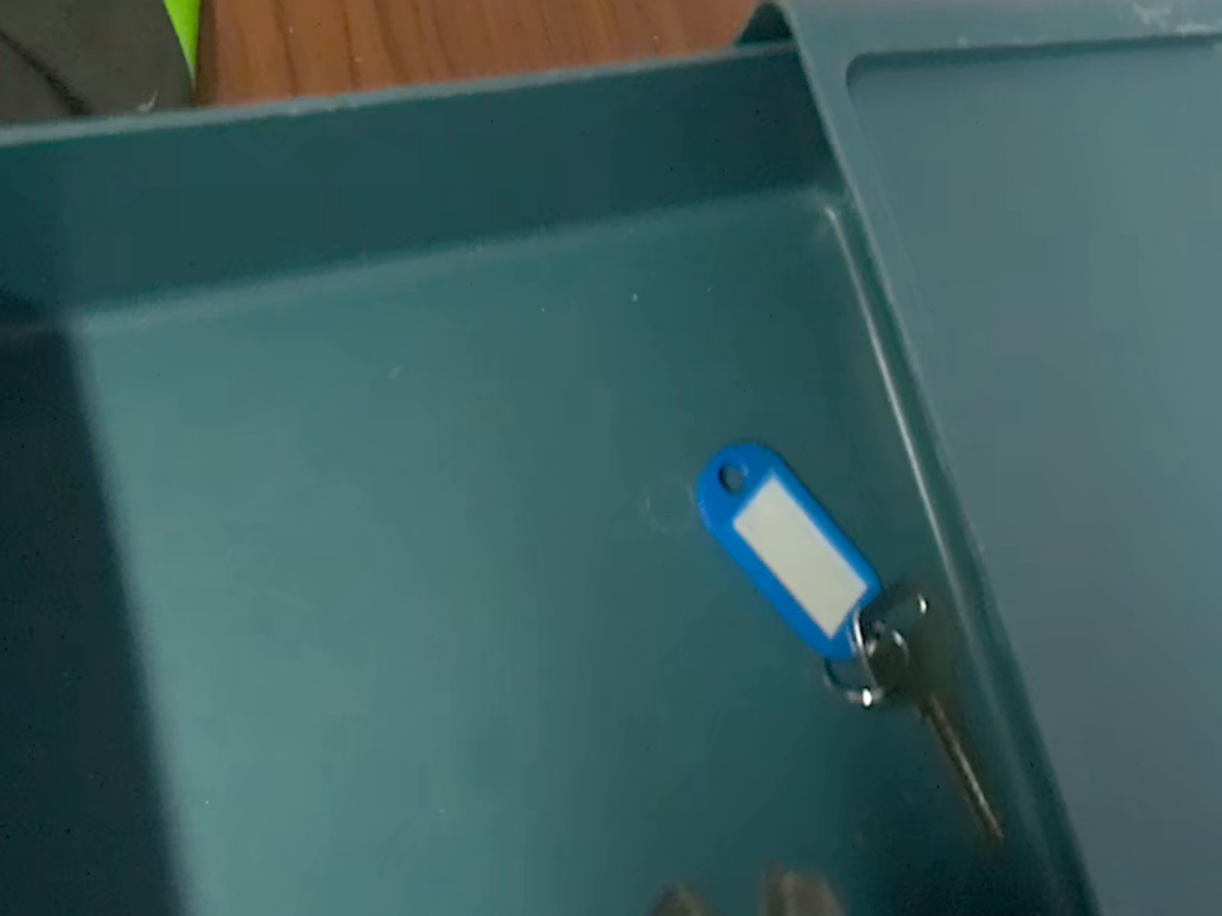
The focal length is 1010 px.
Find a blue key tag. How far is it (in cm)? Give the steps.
Pixel: (802, 562)
Endpoints: (712, 457), (857, 626)
Size in pixels = √((857 - 712)² + (626 - 457)²) = 223 px
Physical size ≈ 4.3 cm
Distance = focal length × physical size / size in pixels = 1010 × 4.3 / 223 = 19.5 cm
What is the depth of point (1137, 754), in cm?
16.8
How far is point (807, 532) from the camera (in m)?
0.203
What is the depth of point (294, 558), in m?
0.174
